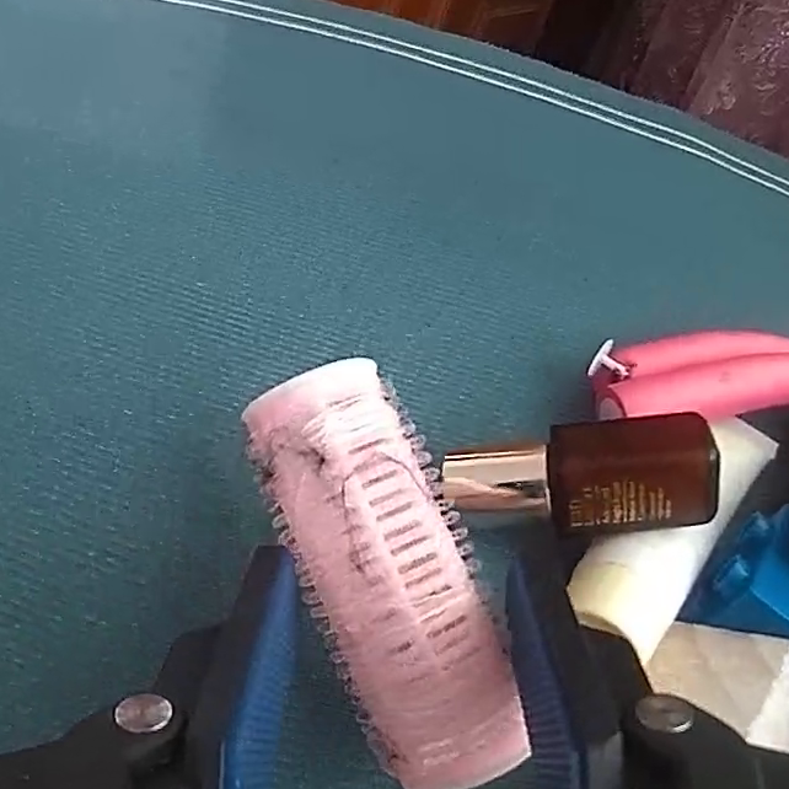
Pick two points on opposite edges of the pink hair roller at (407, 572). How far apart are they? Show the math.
Physical size ≈ 2.7 cm
Edges: (312, 612), (468, 547)
Size in the image = sqrt((468 - 312)^2 + (612 - 547)^2) = 169 px
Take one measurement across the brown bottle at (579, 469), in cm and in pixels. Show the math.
Physical size ≈ 2.3 cm
Edges: (576, 423), (585, 533)
Size in the image = sqrt((585 - 576)^2 + (533 - 423)^2) = 110 px
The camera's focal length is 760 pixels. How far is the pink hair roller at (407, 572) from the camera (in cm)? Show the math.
Distance from the camera = focal length * physical size / size in the image = 760 * 2.7 / 169 = 12.1 cm
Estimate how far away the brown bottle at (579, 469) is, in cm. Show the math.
Distance from the camera = focal length * physical size / size in the image = 760 * 2.3 / 110 = 15.9 cm
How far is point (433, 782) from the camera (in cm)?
10.6
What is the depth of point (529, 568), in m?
0.109
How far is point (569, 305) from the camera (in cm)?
23.8
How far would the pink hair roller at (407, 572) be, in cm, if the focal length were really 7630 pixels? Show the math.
Distance from the camera = focal length * physical size / size in the image = 7630 * 2.7 / 169 = 121.9 cm
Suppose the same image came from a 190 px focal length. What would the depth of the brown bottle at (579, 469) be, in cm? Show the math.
Distance from the camera = focal length * physical size / size in the image = 190 * 2.3 / 110 = 4.0 cm
